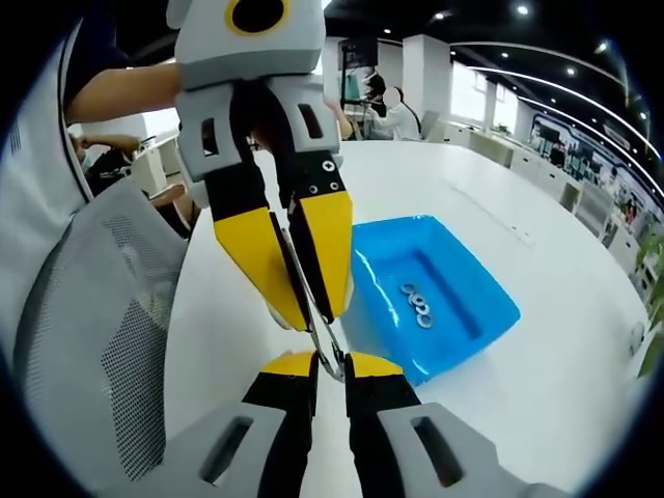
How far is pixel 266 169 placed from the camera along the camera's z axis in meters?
0.548

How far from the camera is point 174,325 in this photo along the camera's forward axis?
18.8 centimetres

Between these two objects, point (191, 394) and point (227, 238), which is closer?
point (227, 238)

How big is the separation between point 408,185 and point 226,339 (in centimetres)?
45.9

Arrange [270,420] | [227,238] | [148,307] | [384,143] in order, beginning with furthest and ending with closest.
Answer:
[384,143], [148,307], [227,238], [270,420]

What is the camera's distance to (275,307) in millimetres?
73

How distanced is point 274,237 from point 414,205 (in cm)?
36.6

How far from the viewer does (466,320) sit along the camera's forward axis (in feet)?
0.644

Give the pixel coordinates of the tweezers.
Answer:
(333, 340)

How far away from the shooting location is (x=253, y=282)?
71 millimetres

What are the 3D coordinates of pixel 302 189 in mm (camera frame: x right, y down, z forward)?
(-12, -25, 81)

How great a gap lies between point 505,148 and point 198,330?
11.439ft

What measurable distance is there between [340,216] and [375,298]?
0.398 ft

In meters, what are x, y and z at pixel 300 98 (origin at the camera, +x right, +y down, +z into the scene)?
(-0.017, -0.081, 0.092)

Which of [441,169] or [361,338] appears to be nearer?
[361,338]

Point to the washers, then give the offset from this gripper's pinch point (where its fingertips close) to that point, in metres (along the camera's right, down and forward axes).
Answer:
(417, 301), offset (0.085, -0.011, 0.093)

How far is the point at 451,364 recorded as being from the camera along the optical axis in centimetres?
11.7

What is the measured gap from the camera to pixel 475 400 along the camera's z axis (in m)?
0.132

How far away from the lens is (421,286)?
0.771 feet
